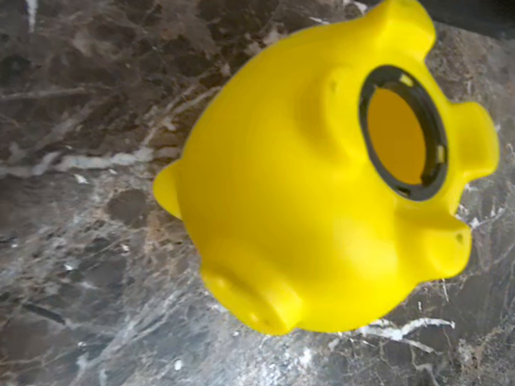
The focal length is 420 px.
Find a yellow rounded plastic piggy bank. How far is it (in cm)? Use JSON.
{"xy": [331, 159], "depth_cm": 11.9}
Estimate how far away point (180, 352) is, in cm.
19.3
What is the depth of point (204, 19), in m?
0.209
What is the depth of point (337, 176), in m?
0.120
